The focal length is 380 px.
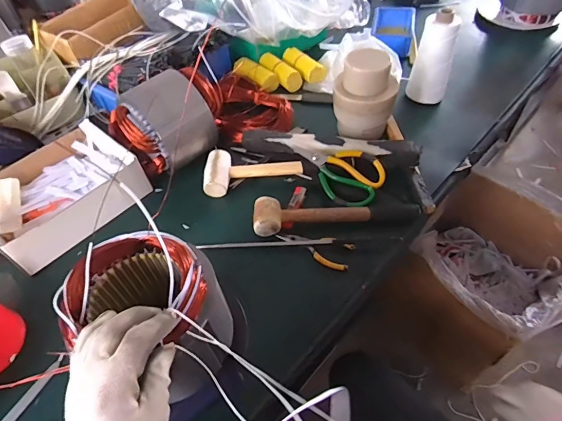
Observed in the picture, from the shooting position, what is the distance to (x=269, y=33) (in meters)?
0.845

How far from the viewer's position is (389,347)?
4.122 ft

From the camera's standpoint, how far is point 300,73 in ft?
2.887

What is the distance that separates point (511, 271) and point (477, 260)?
125mm

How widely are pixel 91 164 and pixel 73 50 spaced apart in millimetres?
304

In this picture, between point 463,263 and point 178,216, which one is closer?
point 178,216

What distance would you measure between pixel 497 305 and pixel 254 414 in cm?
90.3

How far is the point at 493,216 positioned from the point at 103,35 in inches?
46.71

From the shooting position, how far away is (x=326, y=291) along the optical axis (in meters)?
0.569

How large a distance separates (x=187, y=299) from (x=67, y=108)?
68.9 centimetres

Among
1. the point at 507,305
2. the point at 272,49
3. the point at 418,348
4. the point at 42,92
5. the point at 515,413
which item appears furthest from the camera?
the point at 418,348

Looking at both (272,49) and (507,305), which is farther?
(507,305)

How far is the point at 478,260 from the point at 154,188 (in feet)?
3.128

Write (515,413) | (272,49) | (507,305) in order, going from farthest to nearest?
(507,305)
(272,49)
(515,413)

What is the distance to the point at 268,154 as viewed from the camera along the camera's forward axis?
0.728 metres

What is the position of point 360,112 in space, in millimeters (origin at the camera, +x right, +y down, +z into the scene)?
(138, -170, 660)

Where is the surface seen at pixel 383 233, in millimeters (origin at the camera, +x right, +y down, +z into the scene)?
(155, 35, 580)

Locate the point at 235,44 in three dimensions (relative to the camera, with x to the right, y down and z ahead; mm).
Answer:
(-111, -401, 924)

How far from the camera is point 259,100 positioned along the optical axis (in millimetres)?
781

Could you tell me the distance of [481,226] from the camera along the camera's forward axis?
124.4cm

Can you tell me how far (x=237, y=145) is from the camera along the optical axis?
765 mm

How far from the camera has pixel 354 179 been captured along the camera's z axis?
645 millimetres

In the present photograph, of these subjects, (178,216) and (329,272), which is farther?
(178,216)
